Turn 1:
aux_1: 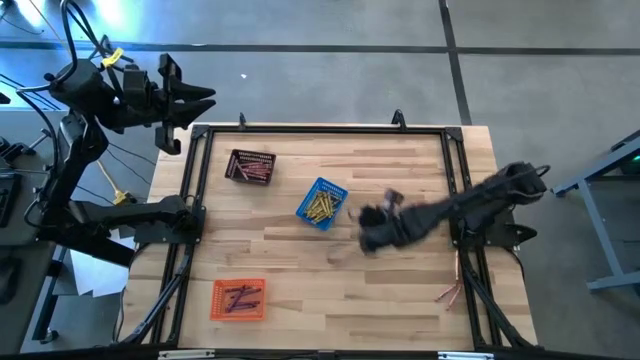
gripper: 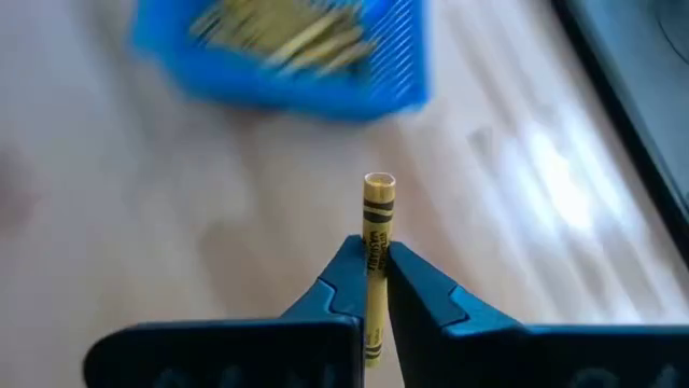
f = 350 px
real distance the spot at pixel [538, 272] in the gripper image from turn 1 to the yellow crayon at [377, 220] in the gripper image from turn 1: 24.5 centimetres
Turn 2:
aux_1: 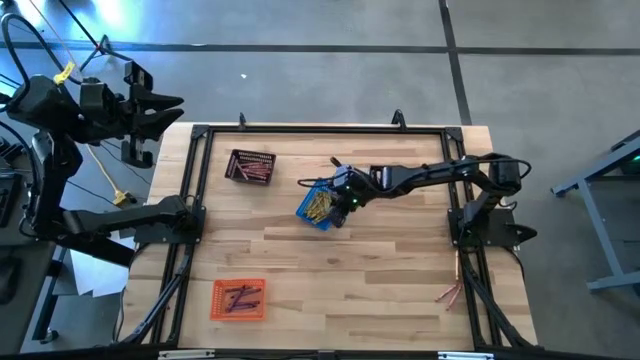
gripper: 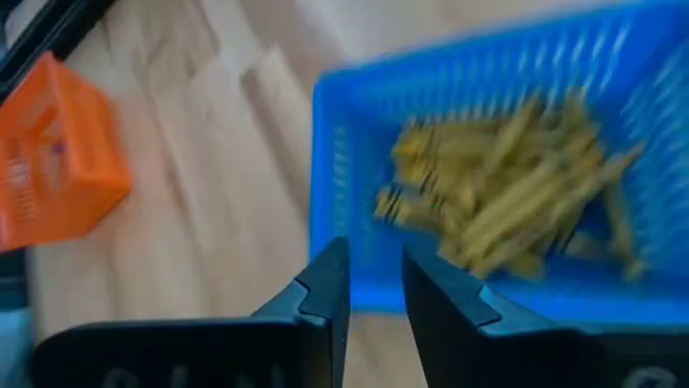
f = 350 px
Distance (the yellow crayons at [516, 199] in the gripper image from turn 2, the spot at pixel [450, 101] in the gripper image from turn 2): 5.9 centimetres
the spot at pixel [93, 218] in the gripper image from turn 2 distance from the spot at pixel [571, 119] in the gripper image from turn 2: 38.5 centimetres
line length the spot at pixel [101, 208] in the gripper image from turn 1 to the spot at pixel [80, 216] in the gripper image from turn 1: 1.0 centimetres
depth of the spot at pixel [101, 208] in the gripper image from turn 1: 18.5 centimetres
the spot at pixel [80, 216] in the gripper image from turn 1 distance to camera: 18.1 centimetres
